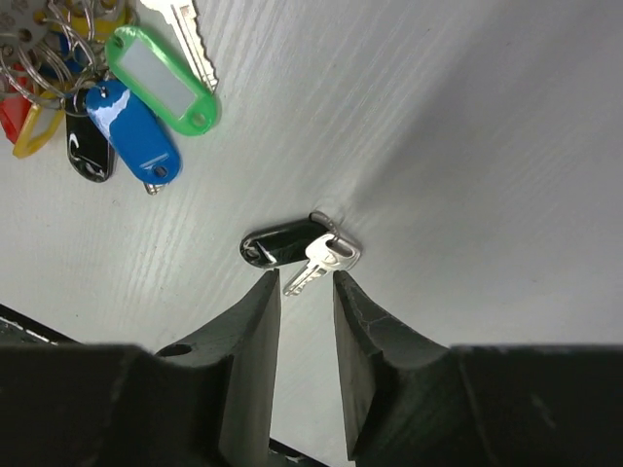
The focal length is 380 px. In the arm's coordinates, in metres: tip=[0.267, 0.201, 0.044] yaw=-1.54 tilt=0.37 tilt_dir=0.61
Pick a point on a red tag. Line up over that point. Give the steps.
Red tag: pixel (16, 106)
Where the gripper would land: (321, 234)
Error right in the picture ≈ -0.132 m
Error up in the picture ≈ 0.053 m
Picture right, in the arm's axes = (cos(yaw), sin(yaw)) = (cos(-1.54), sin(-1.54)) = (0.031, -1.000)
Picture up, in the arm's axes = (-sin(yaw), cos(yaw)) = (1.000, 0.031)
Move = error right × picture right + error up × picture up = -0.132 × (0.031, -1.000) + 0.053 × (1.000, 0.031) = (0.049, 0.134) m
New position = tip + move = (0.267, 0.201) + (0.049, 0.134) = (0.316, 0.335) m
Distance to move = √(0.049² + 0.134²) = 0.143 m
Already lined up (within 0.02 m)? 0.143 ≥ 0.02, so no
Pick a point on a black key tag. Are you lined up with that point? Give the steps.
Black key tag: pixel (277, 245)
Where the gripper would land: (321, 234)
Error right in the picture ≈ -0.020 m
Error up in the picture ≈ -0.008 m
Picture right, in the arm's axes = (cos(yaw), sin(yaw)) = (cos(-1.54), sin(-1.54)) = (0.031, -1.000)
Picture up, in the arm's axes = (-sin(yaw), cos(yaw)) = (1.000, 0.031)
Move = error right × picture right + error up × picture up = -0.020 × (0.031, -1.000) + (-0.008) × (1.000, 0.031) = (-0.009, 0.020) m
New position = tip + move = (0.267, 0.201) + (-0.009, 0.020) = (0.258, 0.221) m
Distance to move = √((-0.009)² + 0.020²) = 0.022 m
Lined up (within 0.02 m)? 0.022 ≥ 0.02, so no
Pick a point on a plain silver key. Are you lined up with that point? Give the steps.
Plain silver key: pixel (329, 253)
Where the gripper would land: (321, 234)
Error right in the picture ≈ 0.004 m
Error up in the picture ≈ -0.011 m
Picture right, in the arm's axes = (cos(yaw), sin(yaw)) = (cos(-1.54), sin(-1.54)) = (0.031, -1.000)
Picture up, in the arm's axes = (-sin(yaw), cos(yaw)) = (1.000, 0.031)
Move = error right × picture right + error up × picture up = 0.004 × (0.031, -1.000) + (-0.011) × (1.000, 0.031) = (-0.011, -0.004) m
New position = tip + move = (0.267, 0.201) + (-0.011, -0.004) = (0.256, 0.197) m
Distance to move = √((-0.011)² + (-0.004)²) = 0.012 m
Lined up (within 0.02 m)? 0.012 < 0.02, so yes
